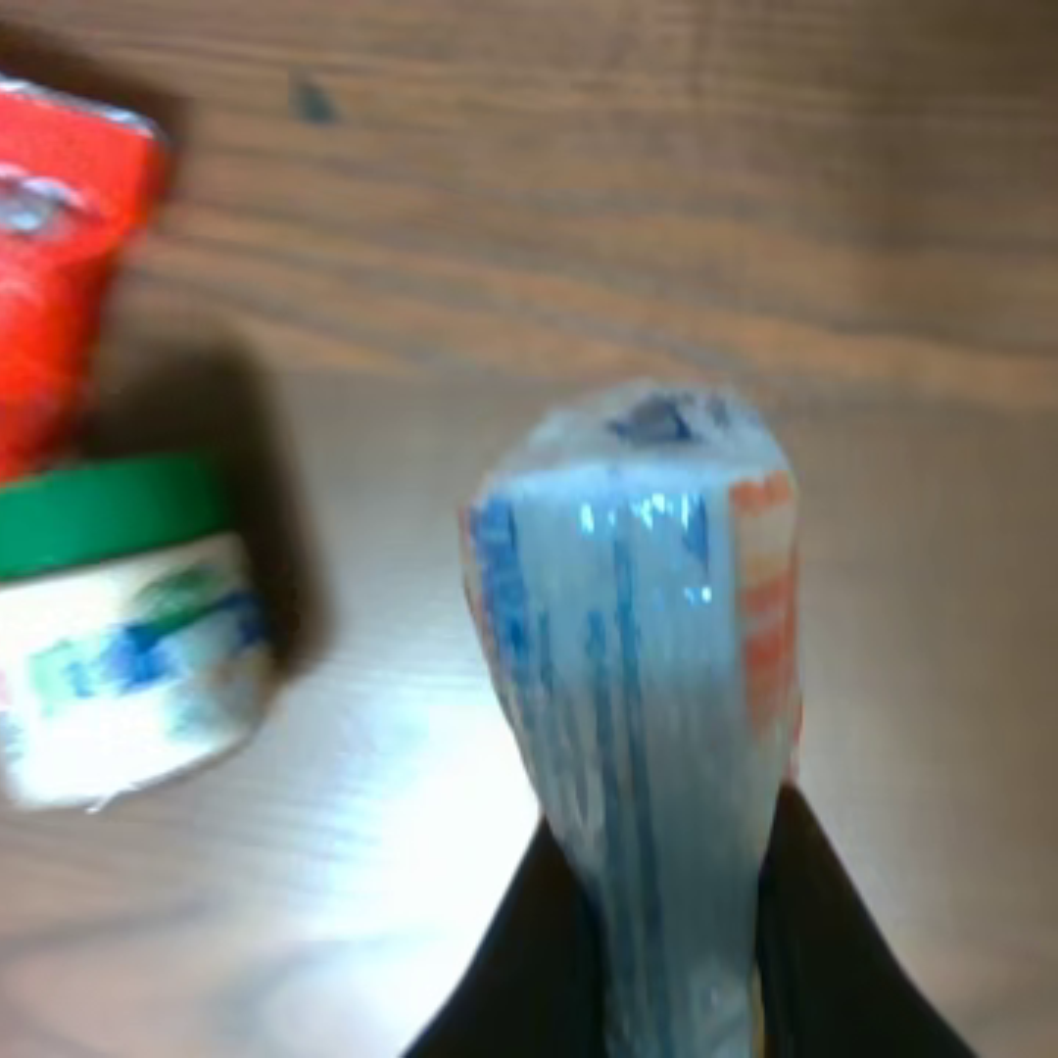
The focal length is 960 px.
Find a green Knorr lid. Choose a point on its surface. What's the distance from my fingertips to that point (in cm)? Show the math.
Where the fingertips would meet: at (653, 875), depth: about 9.5 cm
Green Knorr lid: at (98, 512), depth: about 23.8 cm
Forward = object depth - fingertip depth = 23.8 - 9.5 = 14.3 cm
Right of the fingertips: about -14.0 cm
Down from the fingertips: about -3.8 cm
Straight-line distance = sqrt(forward^2 + right^2 + down^2) = sqrt(14.3^2 + (-14.0)^2 + (-3.8)^2) = 20.4 cm
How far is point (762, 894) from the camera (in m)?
0.071
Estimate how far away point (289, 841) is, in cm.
31.0
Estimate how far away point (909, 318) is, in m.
0.275
